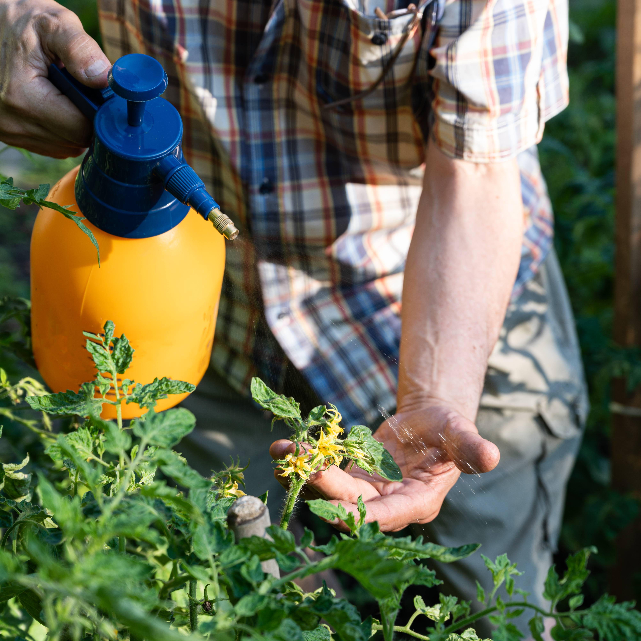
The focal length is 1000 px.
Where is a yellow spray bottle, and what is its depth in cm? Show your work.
Pixel: (131, 242)
Edge pixels: (124, 416), (134, 53)
Apparent span = sqrt((134 - 124)**2 + (416 - 53)**2) = 363 px
Physical span ~ 29.7 cm
Depth = focal length * physical span / apparent span = 1000 * 29.7 / 363 = 81.8 cm
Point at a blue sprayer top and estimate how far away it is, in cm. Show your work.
Pixel: (136, 153)
Edge pixels: (109, 72), (164, 231)
Apparent span = sqrt((164 - 109)**2 + (231 - 72)**2) = 168 px
Physical span ~ 13.3 cm
Depth = focal length * physical span / apparent span = 1000 * 13.3 / 168 = 79.2 cm
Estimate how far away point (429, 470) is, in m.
0.902
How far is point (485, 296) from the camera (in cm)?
104.3
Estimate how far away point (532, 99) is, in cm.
104.9
